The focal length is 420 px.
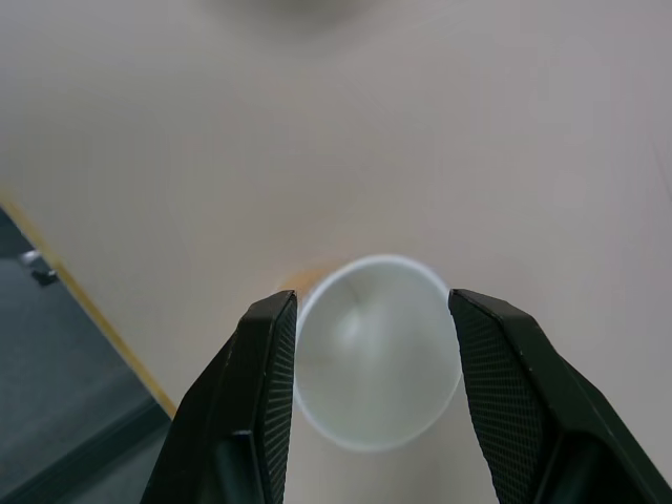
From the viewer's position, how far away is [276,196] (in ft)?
0.78

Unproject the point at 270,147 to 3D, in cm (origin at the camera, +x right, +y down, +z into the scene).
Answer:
(-3.4, -5.9, 23.4)

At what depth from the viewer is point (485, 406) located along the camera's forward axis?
0.266ft

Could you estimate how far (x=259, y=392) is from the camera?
0.06m

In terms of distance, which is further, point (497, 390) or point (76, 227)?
point (76, 227)

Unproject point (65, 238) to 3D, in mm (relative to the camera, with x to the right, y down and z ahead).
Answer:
(-131, -7, 202)

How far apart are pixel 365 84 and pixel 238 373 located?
22.5 cm

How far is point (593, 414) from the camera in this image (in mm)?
62

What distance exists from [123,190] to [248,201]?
64 mm

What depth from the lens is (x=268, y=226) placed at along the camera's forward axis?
9.31 inches

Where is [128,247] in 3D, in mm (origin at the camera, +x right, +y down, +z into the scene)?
(-104, -3, 213)

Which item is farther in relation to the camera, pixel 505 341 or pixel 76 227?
pixel 76 227

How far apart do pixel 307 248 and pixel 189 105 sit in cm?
10.0

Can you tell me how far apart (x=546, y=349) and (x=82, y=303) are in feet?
0.70

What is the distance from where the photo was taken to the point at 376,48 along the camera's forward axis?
0.830 ft

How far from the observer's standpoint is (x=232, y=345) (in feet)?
0.24

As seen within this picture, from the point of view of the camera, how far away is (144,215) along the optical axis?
0.701 feet

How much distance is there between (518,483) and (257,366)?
47mm

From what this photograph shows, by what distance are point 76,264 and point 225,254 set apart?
73 mm

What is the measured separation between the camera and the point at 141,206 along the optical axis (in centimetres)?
21.3

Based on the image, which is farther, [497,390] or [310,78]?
[310,78]
